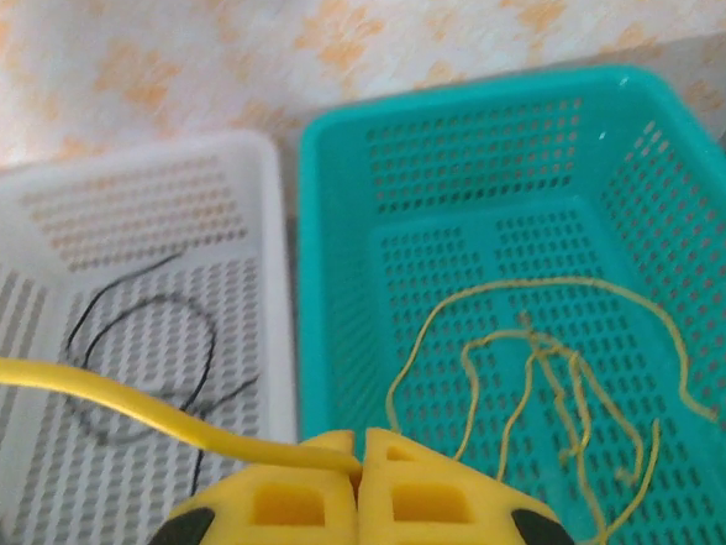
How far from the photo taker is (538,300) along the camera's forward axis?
365 millimetres

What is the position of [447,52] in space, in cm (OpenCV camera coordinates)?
(6.1, -15.9, 34.9)

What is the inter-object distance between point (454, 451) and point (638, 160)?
0.245 m

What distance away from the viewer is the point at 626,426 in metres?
0.296

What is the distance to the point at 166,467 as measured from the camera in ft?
1.071

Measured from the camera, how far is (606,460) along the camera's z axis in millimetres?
296

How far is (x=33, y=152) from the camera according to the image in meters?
0.369

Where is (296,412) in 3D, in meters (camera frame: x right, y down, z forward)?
(-0.032, 0.068, 0.235)

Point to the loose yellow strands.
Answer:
(556, 363)

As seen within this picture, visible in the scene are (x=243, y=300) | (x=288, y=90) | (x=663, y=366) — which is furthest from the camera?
(x=243, y=300)

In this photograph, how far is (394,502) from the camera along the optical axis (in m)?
0.066

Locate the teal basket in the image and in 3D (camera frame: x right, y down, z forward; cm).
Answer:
(456, 99), at (6.9, -12.8, 35.8)

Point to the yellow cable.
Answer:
(99, 386)

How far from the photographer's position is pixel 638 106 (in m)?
0.340

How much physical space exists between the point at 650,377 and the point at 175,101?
38.4 centimetres

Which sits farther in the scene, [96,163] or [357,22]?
[96,163]

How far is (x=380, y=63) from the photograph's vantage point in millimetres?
350

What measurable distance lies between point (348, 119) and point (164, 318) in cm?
21.9

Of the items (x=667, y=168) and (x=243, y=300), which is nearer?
(x=667, y=168)

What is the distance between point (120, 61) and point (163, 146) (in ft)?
0.218
